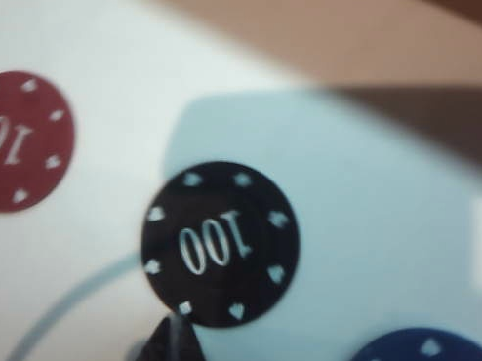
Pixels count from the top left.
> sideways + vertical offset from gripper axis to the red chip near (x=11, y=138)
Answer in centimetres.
4.8 cm left, 2.0 cm up
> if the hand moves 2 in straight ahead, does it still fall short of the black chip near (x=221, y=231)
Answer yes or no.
no
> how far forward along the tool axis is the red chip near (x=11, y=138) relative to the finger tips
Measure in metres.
about 0.042 m
